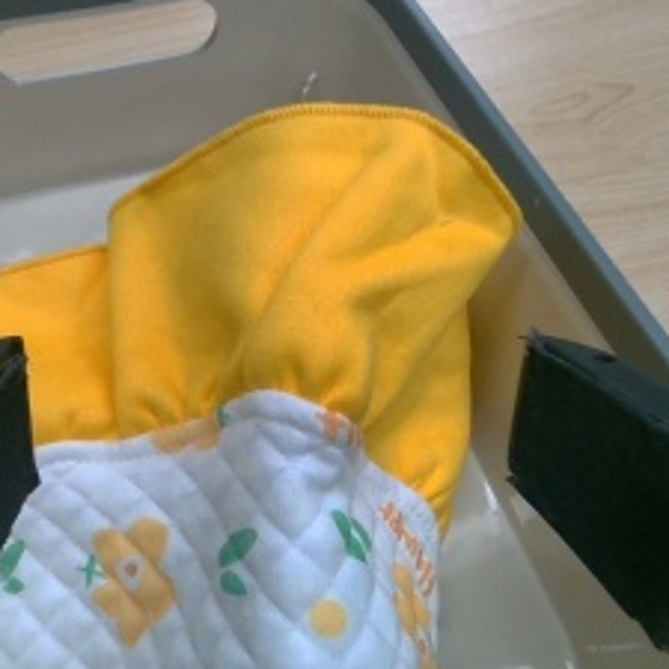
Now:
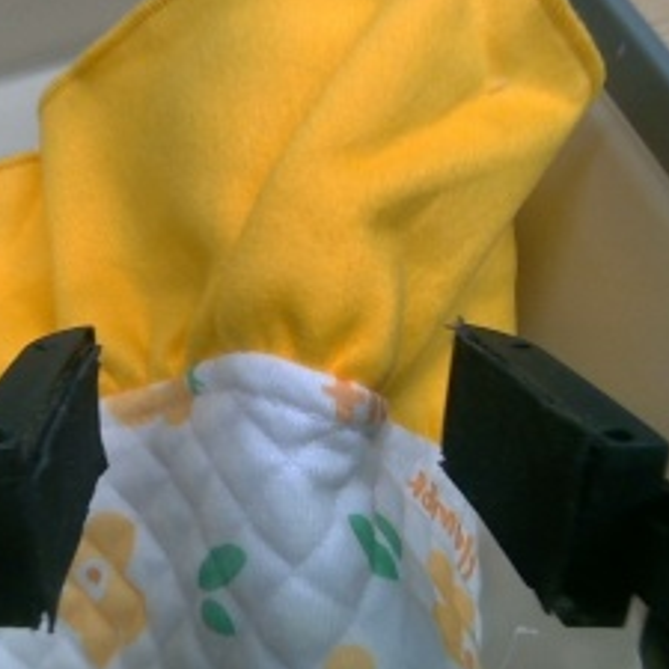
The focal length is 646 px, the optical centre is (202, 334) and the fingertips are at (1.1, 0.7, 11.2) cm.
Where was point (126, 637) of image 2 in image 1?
[155, 617]
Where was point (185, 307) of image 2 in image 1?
[217, 364]
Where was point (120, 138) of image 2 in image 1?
[173, 239]
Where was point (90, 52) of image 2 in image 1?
[155, 176]
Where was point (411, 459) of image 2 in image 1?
[382, 491]
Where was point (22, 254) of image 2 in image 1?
[84, 321]
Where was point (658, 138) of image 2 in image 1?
[564, 265]
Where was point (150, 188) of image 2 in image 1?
[194, 276]
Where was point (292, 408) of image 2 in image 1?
[295, 429]
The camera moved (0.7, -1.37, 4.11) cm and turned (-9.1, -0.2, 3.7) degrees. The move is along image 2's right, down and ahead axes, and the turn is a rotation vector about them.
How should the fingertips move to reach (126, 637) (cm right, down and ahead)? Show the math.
In image 1: (155, 617)
Lens distortion: small
Corrected for the turn = (155, 617) rotated by (9.1, 0.2, -3.7) degrees = (174, 504)
Disparity in y = 504 − 637 = -133 px
Pixels from centre = 504 − 334 = 170 px
Depth = (focal length × move down − pixels from centre × move ahead) ÷ disparity = (646 × (-1.37) − 170 × 4.11) ÷ (-133) = (-885.02 − 698.7) ÷ (-133) = -1583.72 ÷ (-133) = 11.9 cm
Right of the camera = (x − centre x) × depth ÷ focal length = (126 − 202) × 11.9 ÷ 646 = -1.4 cm
Down from the camera = (y − centre y) × depth ÷ focal length = (637 − 334) × 11.9 ÷ 646 = 5.6 cm
From the fingertips = (right, down, depth) − fingertips = (-1.4, 5.6, 11.9) − (1.1, 0.7, 11.2) = (-2.5, 4.9, 0.7) cm
Is that point where the fingertips would close? no
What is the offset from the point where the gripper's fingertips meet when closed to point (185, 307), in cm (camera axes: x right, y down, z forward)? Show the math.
In image 1: (217, 364)
Lens distortion: small
Corrected for the turn = (217, 364) rotated by (9.1, 0.2, -3.7) degrees = (218, 260)
Disparity in y = 260 − 307 = -47 px
Pixels from centre = 260 − 334 = -74 px
Depth = (focal length × move down − pixels from centre × move ahead) ÷ disparity = (646 × (-1.37) − (-74) × 4.11) ÷ (-47) = (-885.02 − (-304.14)) ÷ (-47) = -580.88 ÷ (-47) = 12.4 cm
Right of the camera = (x − centre x) × depth ÷ focal length = (185 − 202) × 12.4 ÷ 646 = -0.3 cm
Down from the camera = (y − centre y) × depth ÷ focal length = (307 − 334) × 12.4 ÷ 646 = -0.5 cm
From the fingertips = (right, down, depth) − fingertips = (-0.3, -0.5, 12.4) − (1.1, 0.7, 11.2) = (-1.4, -1.2, 1.2) cm
Is that point where the fingertips would close? maybe
